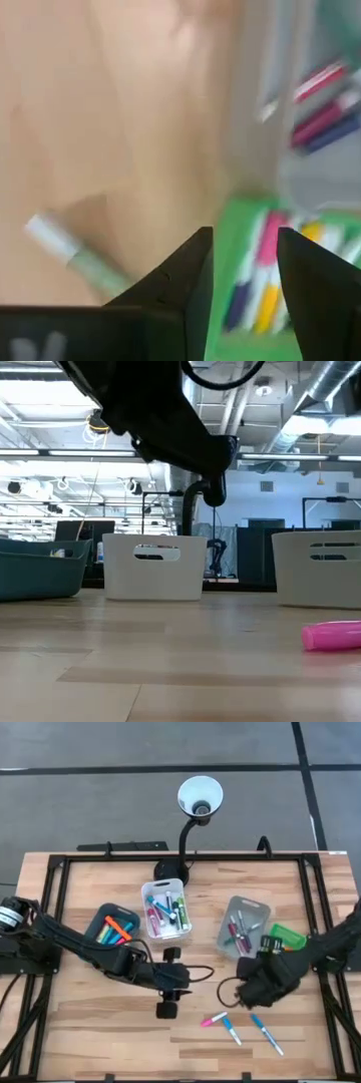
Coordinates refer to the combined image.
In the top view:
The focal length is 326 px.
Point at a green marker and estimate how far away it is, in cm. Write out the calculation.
Pixel: (78, 256)
Edge pixels: (68, 266), (85, 246)
Span in pixels = √((85 - 68)² + (266 - 246)²) = 26 px
Real span ≈ 1.5 cm
Depth = focal length · real span / span in pixels = 326 · 1.5 / 26 = 18.8 cm
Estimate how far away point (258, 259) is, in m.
0.21
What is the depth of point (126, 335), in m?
0.04
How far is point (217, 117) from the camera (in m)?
0.20
